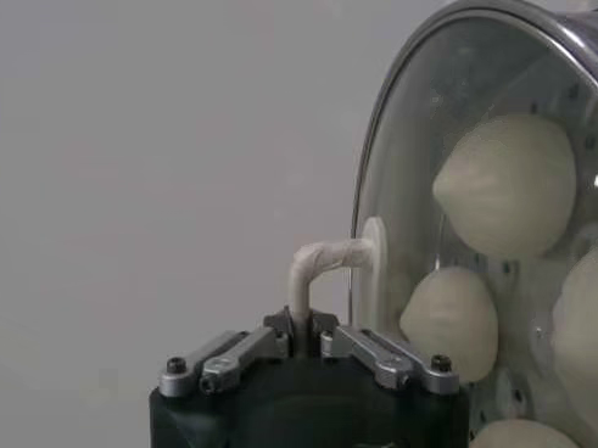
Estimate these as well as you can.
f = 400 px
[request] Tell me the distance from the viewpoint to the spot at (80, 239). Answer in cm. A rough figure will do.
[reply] 45cm.
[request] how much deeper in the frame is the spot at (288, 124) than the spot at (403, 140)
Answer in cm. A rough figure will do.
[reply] 23cm.
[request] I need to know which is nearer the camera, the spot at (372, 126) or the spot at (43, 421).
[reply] The spot at (372, 126).
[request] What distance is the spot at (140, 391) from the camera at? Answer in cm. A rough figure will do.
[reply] 46cm.
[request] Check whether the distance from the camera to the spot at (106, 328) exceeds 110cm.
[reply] No.
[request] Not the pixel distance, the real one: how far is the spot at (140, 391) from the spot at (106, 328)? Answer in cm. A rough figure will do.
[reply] 9cm.
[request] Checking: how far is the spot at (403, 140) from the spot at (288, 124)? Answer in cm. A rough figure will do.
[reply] 26cm.
